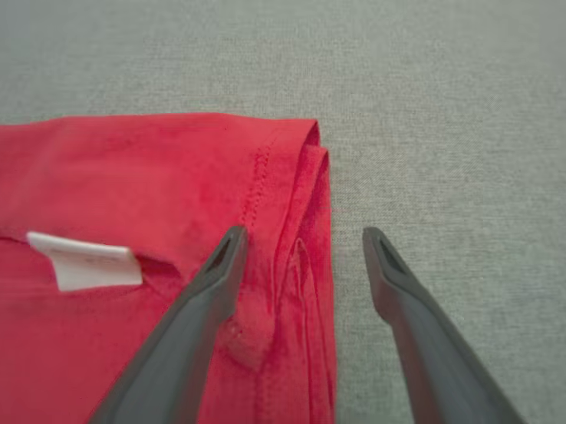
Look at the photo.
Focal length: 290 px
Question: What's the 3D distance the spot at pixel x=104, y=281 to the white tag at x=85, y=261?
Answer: 1.0 cm

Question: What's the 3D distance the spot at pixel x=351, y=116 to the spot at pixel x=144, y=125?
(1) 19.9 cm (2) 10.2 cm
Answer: 2

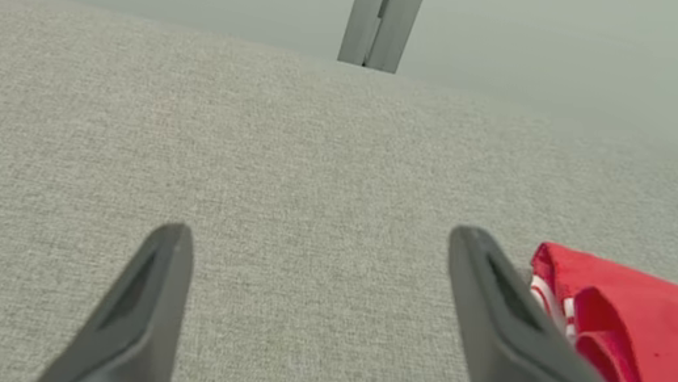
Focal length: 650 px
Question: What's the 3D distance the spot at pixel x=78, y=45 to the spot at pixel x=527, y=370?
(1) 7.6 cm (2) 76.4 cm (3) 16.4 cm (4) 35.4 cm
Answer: 4

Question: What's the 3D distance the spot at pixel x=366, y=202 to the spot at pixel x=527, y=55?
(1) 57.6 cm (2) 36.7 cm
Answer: 1

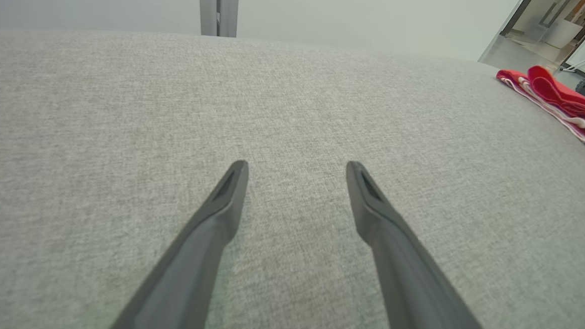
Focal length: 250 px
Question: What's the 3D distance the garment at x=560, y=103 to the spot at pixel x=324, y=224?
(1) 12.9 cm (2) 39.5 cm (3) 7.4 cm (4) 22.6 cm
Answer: 2

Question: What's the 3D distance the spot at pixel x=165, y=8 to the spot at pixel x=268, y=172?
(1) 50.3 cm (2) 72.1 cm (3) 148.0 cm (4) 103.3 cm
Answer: 1

